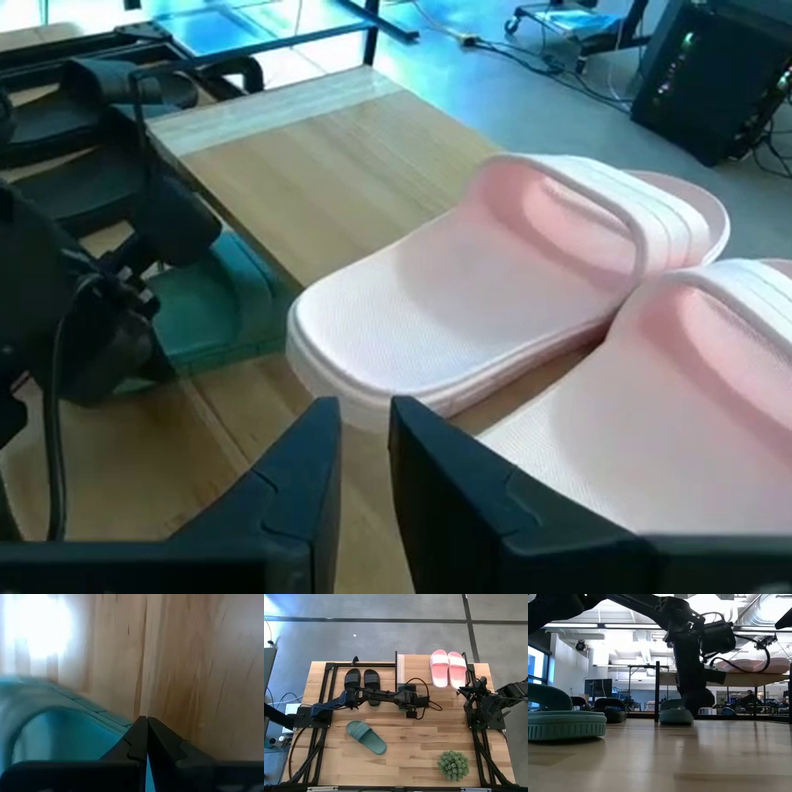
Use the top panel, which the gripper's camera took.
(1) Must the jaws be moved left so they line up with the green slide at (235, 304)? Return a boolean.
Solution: True
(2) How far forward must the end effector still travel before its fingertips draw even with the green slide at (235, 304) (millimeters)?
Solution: 300
